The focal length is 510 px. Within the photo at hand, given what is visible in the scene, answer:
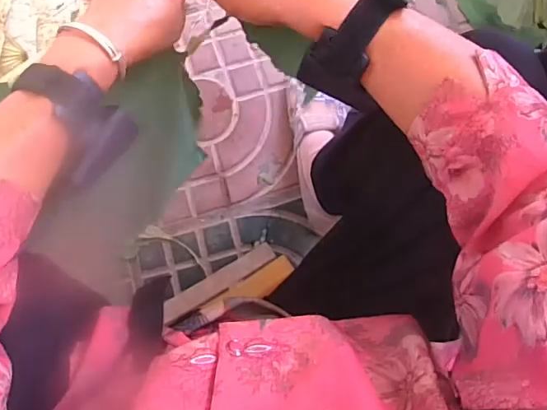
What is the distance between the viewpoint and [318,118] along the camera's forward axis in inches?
26.85

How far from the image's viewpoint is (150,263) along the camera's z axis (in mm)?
703

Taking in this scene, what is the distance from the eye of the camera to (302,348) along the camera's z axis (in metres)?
0.318

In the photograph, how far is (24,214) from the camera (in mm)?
280

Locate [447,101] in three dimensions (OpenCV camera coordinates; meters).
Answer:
(0.105, -0.052, 0.284)

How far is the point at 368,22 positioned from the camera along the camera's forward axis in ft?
0.965

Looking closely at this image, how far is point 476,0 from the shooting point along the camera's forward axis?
763 mm

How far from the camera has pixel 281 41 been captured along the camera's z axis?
43.7 cm

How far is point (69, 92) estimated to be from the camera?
28.8cm

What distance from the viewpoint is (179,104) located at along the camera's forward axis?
468 millimetres
